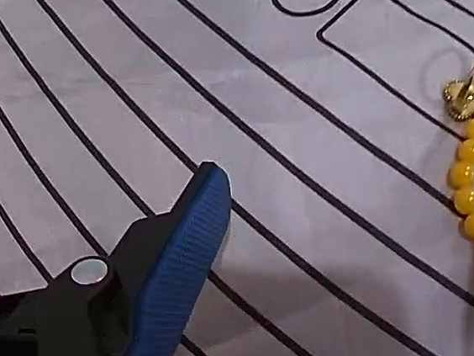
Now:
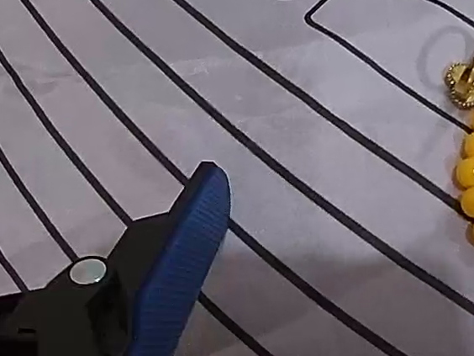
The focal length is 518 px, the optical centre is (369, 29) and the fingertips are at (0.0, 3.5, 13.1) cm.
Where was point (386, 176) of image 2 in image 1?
[390, 179]
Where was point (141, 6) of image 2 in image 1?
[163, 18]
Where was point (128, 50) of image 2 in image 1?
[152, 60]
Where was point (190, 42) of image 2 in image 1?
[211, 54]
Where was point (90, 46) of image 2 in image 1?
[114, 55]
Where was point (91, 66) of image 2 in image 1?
[116, 74]
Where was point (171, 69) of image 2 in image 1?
[195, 79]
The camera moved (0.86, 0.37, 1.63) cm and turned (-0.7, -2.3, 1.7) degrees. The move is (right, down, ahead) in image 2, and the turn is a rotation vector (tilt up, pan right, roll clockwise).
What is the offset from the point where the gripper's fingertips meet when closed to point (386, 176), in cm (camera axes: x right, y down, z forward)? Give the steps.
Match in image 1: (390, 179)
Lens distortion: small
Without the rotation = (390, 179) rotated by (0.7, 2.3, -1.7) degrees = (415, 172)
Shift in x = 415 - 386 = 29 px
Pixels from centre = 415 - 369 = 46 px
Depth = (focal length * move right - pixels from centre * move ahead) / shift = (518 * 0.86 - 46 * 1.63) / 29 = (445.48 - 74.98) / 29 = 370.5 / 29 = 12.8 cm
Right of the camera = (x - centre x) * depth / focal length = (386 - 369) * 12.8 / 518 = 0.4 cm
Down from the camera = (y - centre y) * depth / focal length = (176 - 29) * 12.8 / 518 = 3.6 cm
Offset = (right, down, depth) - fingertips = (0.4, 3.6, 12.8) - (0.0, 3.5, 13.1) = (0.4, 0.1, -0.3) cm
Between the fingers? yes
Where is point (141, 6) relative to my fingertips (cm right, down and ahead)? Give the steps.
Match in image 1: (163, 18)
Lens distortion: too large to triangulate
Estimated depth ≈ 15.3 cm
Right of the camera ≈ -7.2 cm
Down from the camera ≈ -0.7 cm
Offset = (right, down, depth) - fingertips = (-7.2, -0.7, 15.3) - (0.0, 3.5, 13.1) = (-7.2, -4.2, 2.2) cm
Between the fingers? no
